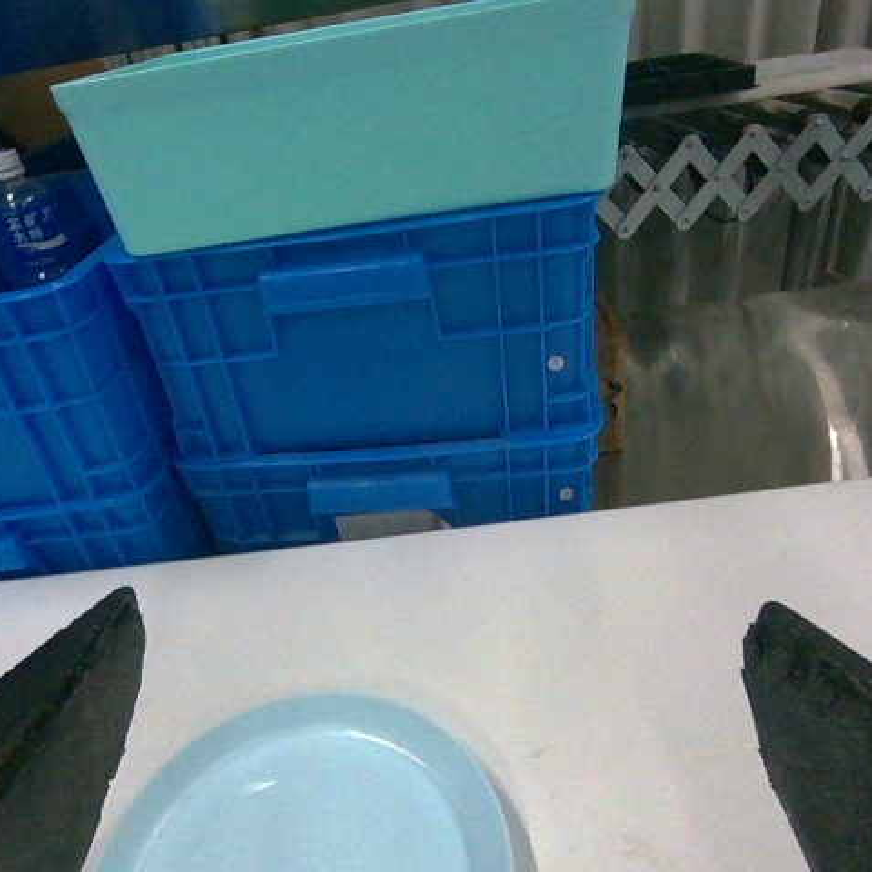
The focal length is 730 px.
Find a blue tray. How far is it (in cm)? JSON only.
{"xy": [313, 791], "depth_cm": 35.6}
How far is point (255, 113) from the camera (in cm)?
40.5
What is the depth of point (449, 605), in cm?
45.9
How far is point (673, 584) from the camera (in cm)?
44.6
